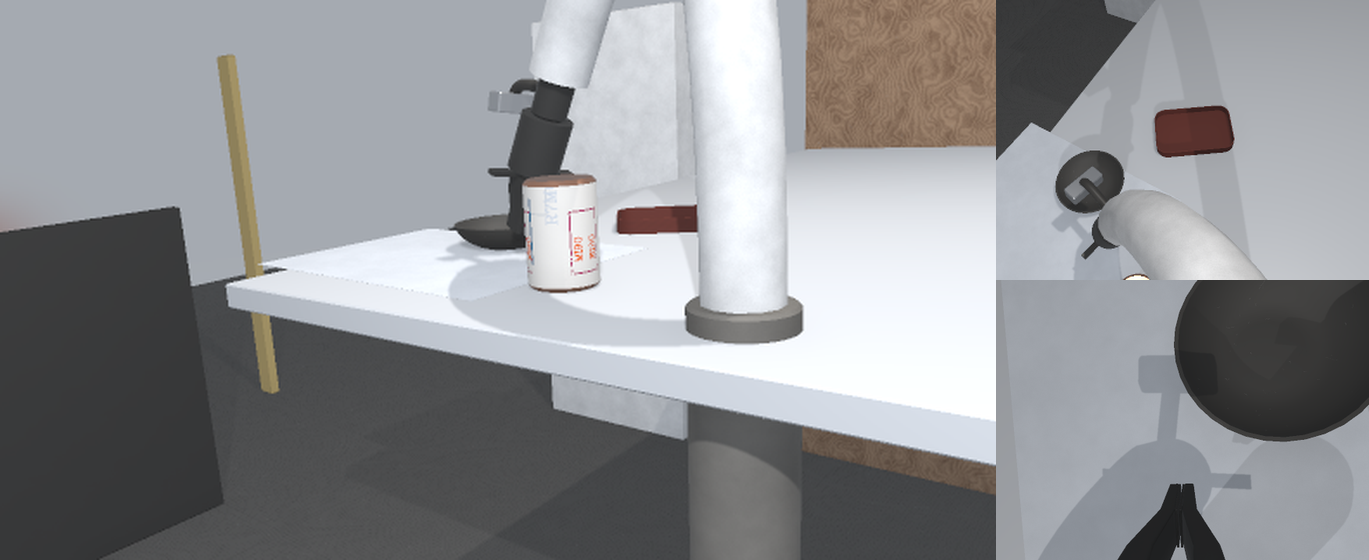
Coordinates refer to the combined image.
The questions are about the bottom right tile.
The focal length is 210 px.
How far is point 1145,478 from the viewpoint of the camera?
6.84 inches

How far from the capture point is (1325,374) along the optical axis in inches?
5.97

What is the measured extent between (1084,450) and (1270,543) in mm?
173

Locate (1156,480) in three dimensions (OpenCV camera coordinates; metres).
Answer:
(-0.021, 0.051, 0.172)

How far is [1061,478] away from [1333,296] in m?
0.26

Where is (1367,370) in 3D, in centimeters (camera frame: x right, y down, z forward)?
(12.2, -3.2, 13.2)

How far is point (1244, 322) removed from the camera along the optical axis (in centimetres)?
17.4

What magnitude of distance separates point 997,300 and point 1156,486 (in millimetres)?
252

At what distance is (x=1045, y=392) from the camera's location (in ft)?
0.68

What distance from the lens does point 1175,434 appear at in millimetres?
175

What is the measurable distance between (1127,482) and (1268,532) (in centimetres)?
12.0

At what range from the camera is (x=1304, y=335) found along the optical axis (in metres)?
0.16

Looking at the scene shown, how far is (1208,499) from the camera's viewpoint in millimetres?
161

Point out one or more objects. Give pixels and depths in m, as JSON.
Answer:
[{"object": "bowl", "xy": [1285, 341], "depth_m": 0.164}]

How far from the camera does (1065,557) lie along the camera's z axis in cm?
17.7
